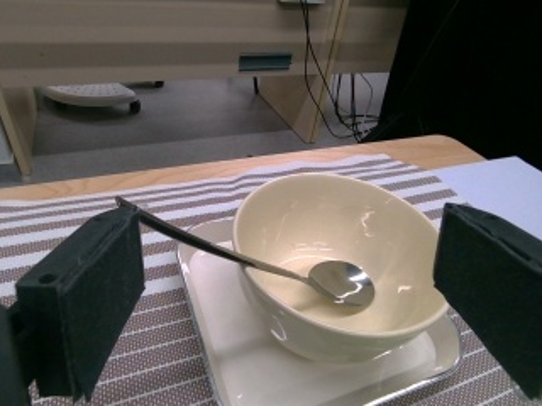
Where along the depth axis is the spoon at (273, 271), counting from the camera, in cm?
19.3 centimeters
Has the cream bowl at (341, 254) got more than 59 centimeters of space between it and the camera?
no
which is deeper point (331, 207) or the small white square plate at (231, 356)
point (331, 207)
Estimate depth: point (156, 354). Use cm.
20.4 centimeters
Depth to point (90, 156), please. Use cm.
136.9 centimeters
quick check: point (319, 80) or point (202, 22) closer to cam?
point (202, 22)
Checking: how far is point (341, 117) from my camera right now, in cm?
166.8 centimeters
